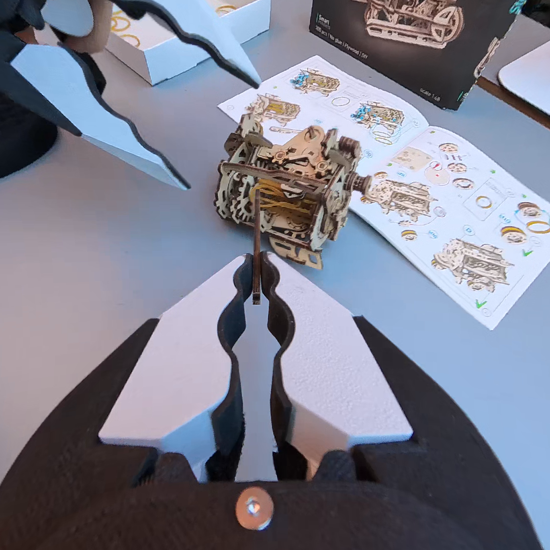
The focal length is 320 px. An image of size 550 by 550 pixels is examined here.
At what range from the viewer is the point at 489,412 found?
205mm

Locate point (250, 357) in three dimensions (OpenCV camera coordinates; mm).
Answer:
(-17, 54, 208)

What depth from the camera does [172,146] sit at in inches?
11.49

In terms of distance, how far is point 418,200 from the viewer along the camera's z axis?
27.3cm

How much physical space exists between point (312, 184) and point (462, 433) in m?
0.15

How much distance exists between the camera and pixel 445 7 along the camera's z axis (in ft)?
0.94

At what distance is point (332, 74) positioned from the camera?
356 mm

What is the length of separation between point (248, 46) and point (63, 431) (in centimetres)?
42.5

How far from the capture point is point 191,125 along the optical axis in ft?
1.00

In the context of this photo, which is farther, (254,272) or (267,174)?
(267,174)

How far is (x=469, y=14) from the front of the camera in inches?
11.04

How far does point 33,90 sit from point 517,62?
1.555 ft

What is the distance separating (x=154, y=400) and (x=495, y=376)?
0.23 m

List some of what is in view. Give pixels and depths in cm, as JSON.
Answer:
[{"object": "open instruction booklet", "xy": [459, 198], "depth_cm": 28.1}, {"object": "thin wooden stick", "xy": [256, 231], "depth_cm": 16.1}, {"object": "grey table", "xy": [41, 294], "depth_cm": 21.6}, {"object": "white tray", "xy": [177, 58], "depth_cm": 32.9}, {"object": "half-built wooden model", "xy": [285, 185], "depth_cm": 20.5}]

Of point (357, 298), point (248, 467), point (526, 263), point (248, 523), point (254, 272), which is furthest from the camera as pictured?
point (526, 263)

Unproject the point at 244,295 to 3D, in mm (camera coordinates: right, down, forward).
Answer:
(-12, 8, 126)

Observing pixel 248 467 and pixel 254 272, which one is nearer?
pixel 254 272

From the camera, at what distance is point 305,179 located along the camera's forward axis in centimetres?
18.5
